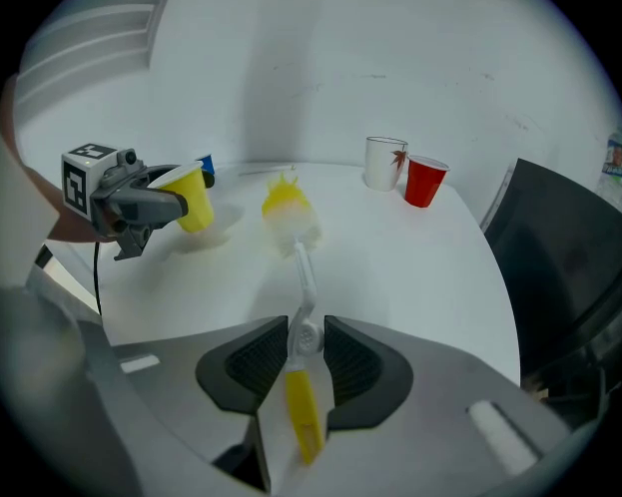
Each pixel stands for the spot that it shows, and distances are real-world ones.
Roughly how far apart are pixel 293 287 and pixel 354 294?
0.195ft

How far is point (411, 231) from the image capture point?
0.19 m

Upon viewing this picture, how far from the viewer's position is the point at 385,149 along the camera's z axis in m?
0.21

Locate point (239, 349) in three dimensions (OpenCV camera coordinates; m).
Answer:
(-0.033, 0.048, 0.059)

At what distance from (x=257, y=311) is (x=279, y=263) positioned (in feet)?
0.19

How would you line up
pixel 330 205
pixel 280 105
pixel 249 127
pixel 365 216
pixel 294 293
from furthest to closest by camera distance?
pixel 249 127, pixel 280 105, pixel 330 205, pixel 365 216, pixel 294 293

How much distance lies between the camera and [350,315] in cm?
12.2

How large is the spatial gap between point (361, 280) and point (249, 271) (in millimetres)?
121

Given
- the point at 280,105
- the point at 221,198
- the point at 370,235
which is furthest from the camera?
the point at 280,105

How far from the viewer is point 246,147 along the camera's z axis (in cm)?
49.6

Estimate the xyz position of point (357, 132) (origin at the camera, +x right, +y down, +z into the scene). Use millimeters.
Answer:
(127, -311, 332)

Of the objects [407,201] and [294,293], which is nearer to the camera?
[294,293]

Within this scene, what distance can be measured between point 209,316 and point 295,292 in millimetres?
88

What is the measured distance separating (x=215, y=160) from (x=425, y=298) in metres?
0.90

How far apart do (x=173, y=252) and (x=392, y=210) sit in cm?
36.1

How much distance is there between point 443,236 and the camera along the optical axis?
0.18 metres

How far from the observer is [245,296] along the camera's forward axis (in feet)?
0.46

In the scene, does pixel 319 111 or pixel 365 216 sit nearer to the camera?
pixel 365 216

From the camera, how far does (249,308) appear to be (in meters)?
0.13

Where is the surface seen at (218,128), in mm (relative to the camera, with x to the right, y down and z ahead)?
(-397, -512, 474)

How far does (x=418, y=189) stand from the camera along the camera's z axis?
8.11 inches

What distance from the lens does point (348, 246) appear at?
0.18m

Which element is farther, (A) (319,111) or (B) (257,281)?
(A) (319,111)
